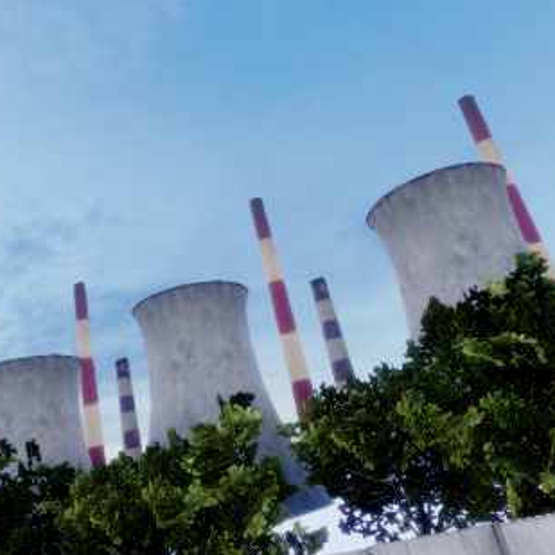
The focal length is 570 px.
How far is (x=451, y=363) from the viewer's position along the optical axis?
1720cm

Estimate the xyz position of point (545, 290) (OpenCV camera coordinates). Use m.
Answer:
(8.51, 0.33, 18.72)

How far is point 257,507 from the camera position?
604 inches

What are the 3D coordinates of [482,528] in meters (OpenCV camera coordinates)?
(3.97, 4.85, 11.84)

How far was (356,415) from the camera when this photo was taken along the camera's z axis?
15214mm

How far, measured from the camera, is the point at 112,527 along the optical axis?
19.2 m

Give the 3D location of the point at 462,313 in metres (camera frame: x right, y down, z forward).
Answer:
(5.83, 1.07, 18.60)

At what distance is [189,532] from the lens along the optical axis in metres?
15.2

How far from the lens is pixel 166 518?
717 inches

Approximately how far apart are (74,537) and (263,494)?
6862 millimetres

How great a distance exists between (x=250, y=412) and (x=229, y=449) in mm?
1264

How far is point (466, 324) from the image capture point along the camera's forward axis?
18.4 metres

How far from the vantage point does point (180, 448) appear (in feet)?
64.9

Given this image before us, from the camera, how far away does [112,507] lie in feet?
58.9
